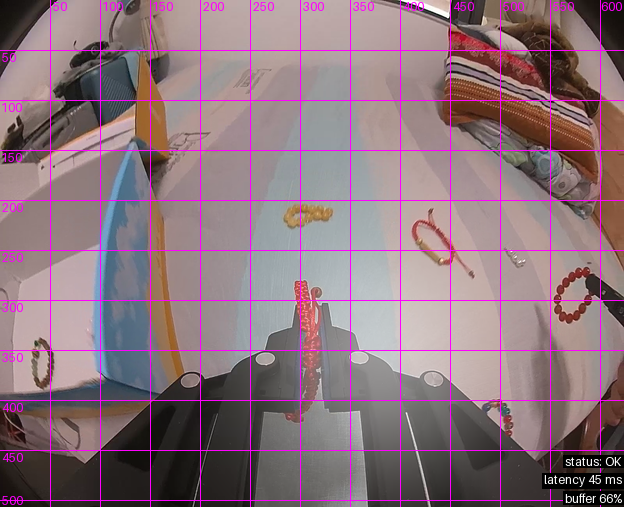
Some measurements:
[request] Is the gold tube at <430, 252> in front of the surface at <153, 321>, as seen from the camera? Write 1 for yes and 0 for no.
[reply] 0
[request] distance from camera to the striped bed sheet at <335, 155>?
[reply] 39.5 centimeters
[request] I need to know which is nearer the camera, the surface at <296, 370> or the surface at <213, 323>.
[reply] The surface at <296, 370>
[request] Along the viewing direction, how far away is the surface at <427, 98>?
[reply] 74.0 centimeters
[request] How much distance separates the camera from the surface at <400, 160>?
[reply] 41.4 centimeters
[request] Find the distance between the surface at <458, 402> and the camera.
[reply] 5.1 centimeters
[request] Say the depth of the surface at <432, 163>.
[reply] 43.4 centimeters
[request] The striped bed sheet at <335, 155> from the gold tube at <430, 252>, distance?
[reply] 23.9 centimeters
